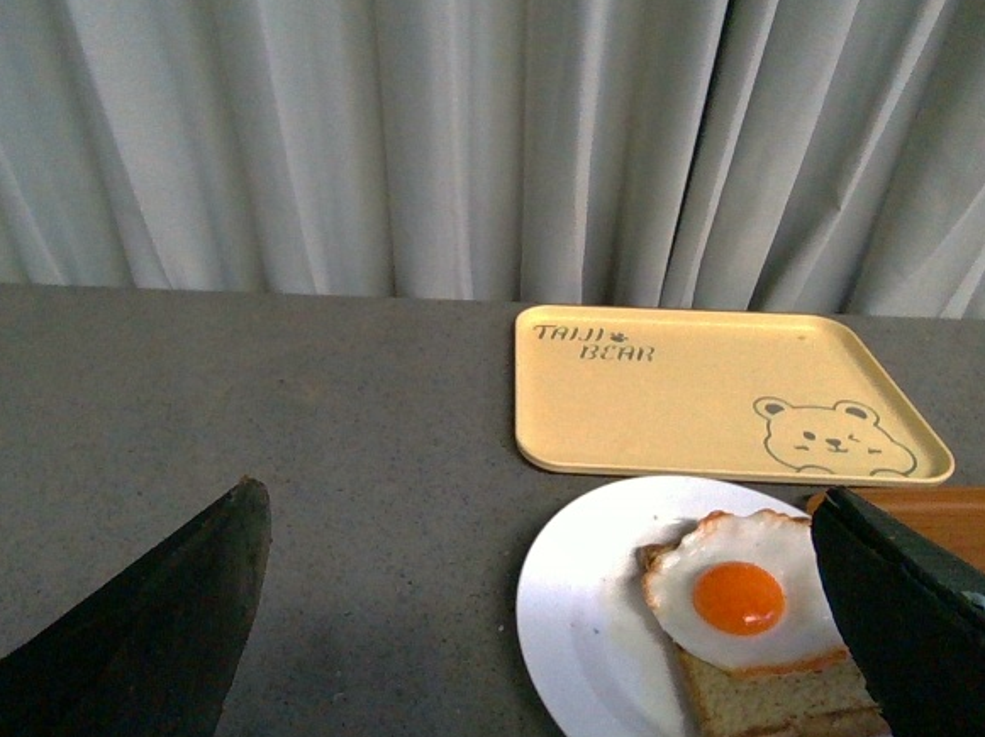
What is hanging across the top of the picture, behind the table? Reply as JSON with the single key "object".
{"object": "curtain"}
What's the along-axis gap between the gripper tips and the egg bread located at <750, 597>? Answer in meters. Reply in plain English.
The fingertips would draw even with the egg bread located at <750, 597> after a forward move of 0.156 meters.
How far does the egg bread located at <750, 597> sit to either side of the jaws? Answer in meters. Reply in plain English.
The lateral offset of the egg bread located at <750, 597> from the gripper fingertips is 0.129 meters to the right.
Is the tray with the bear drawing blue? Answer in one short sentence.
No, the tray is yellow.
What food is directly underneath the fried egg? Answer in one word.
Bread
